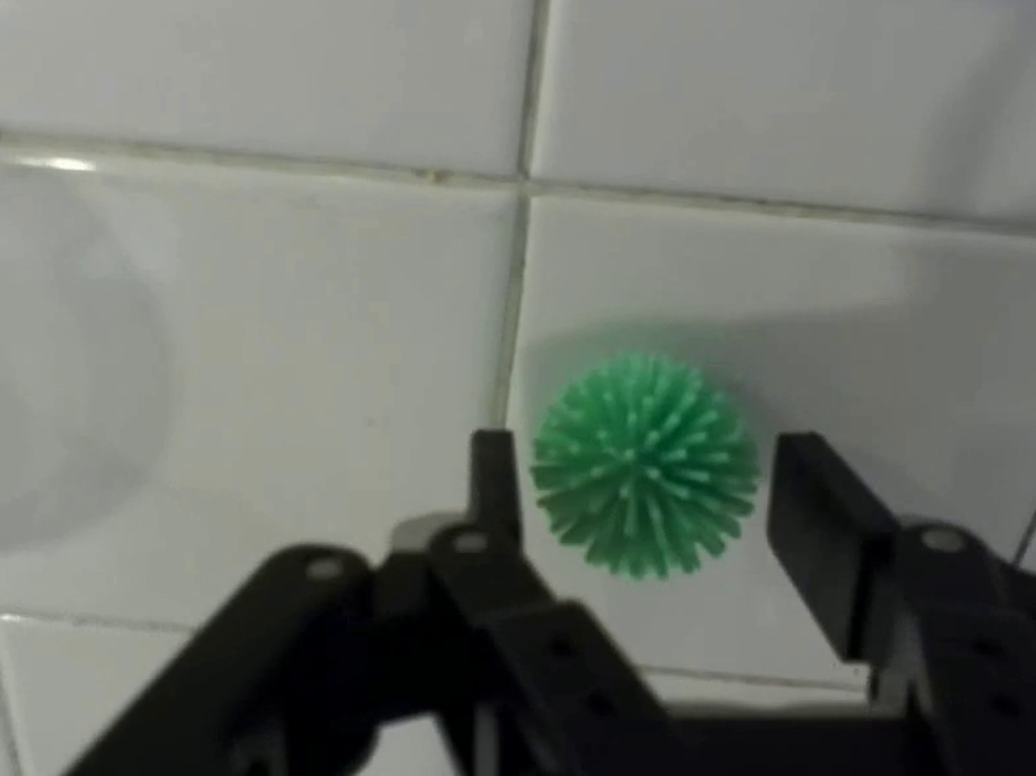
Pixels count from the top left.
the spiky green ball width across = 4 cm
the spiky green ball observed depth = 16 cm
